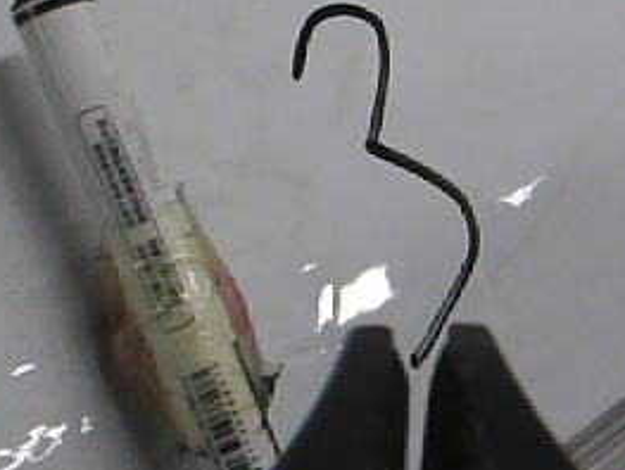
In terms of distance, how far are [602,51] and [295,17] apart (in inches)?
4.16

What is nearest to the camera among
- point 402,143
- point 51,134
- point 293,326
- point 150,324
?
point 150,324

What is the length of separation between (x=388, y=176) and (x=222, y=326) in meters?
0.08

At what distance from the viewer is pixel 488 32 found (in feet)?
1.03

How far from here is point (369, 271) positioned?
0.28m

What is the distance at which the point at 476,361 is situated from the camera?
104 mm

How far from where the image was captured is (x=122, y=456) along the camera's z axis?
0.24m

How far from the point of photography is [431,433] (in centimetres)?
10.3

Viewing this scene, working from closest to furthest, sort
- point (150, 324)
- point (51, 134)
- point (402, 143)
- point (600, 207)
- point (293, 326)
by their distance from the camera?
point (150, 324), point (51, 134), point (293, 326), point (402, 143), point (600, 207)

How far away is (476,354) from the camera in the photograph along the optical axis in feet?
0.35

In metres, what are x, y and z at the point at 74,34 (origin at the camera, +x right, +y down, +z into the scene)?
(-0.045, -0.038, 0.223)

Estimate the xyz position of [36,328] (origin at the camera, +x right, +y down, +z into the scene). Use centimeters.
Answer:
(-5.2, 1.7, 23.6)

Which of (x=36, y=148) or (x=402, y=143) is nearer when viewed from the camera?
(x=36, y=148)

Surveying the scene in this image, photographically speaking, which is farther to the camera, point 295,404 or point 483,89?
point 483,89

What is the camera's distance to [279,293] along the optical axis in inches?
10.47

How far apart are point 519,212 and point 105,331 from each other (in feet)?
0.39

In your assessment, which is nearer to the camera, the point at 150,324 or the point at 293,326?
the point at 150,324

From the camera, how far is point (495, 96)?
0.31 m

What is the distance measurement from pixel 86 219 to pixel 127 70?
34 mm

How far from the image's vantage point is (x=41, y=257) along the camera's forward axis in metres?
0.24

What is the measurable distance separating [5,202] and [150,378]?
0.148 feet

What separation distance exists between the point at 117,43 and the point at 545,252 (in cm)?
12.6

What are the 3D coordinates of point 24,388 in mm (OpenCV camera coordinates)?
(-53, 28, 233)
